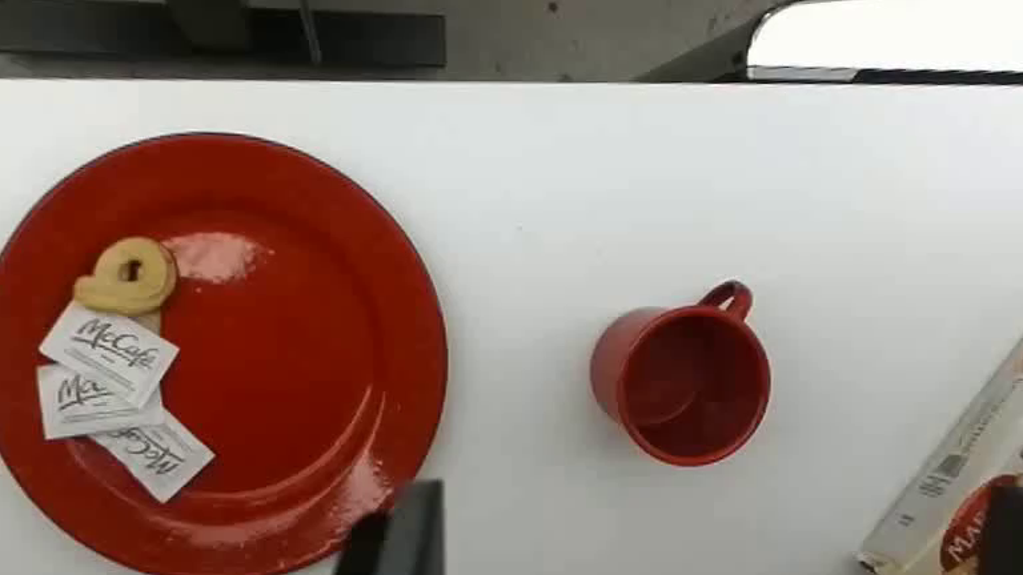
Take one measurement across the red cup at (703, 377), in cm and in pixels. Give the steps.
True size ≈ 10.1 cm
Edges: (604, 408), (768, 358)
Apparent size = √((768 - 604)² + (408 - 358)²) = 171 px
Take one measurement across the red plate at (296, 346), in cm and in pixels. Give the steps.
True size ≈ 25.9 cm
Edges: (42, 510), (374, 199)
Apparent size = √((374 - 42)² + (510 - 199)²) = 455 px
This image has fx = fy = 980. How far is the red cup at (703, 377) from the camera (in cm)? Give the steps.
Depth = focal length · true size / apparent size = 980 · 10.1 / 171 = 57.9 cm
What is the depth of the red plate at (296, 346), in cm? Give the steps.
Depth = focal length · true size / apparent size = 980 · 25.9 / 455 = 55.8 cm
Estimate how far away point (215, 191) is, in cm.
54.4
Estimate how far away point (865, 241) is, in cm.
64.2
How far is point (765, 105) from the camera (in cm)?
61.5
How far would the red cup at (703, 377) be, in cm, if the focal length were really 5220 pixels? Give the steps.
Depth = focal length · true size / apparent size = 5220 · 10.1 / 171 = 308.3 cm
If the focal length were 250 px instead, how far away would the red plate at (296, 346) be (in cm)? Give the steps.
Depth = focal length · true size / apparent size = 250 · 25.9 / 455 = 14.2 cm
